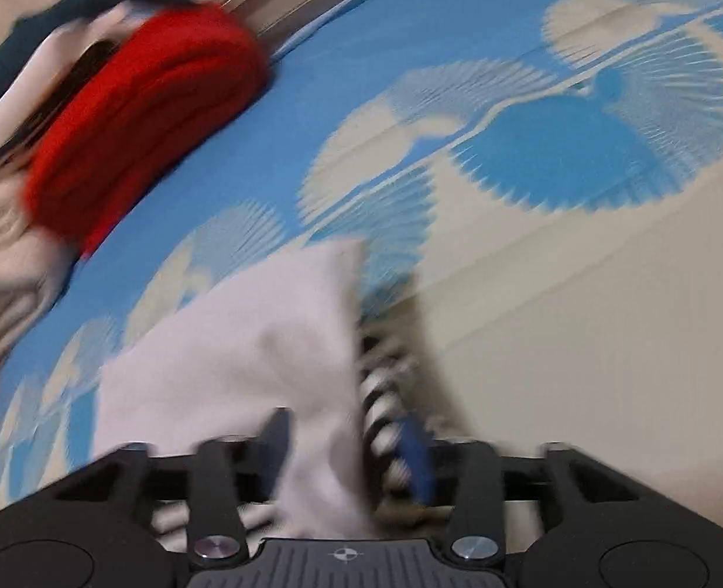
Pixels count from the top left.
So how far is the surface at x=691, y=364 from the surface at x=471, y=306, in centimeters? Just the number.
14.1

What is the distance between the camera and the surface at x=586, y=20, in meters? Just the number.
0.369

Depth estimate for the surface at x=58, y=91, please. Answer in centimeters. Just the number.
66.9

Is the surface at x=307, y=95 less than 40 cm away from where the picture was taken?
No

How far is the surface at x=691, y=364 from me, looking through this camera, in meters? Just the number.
0.175

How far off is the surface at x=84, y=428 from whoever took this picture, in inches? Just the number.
18.8

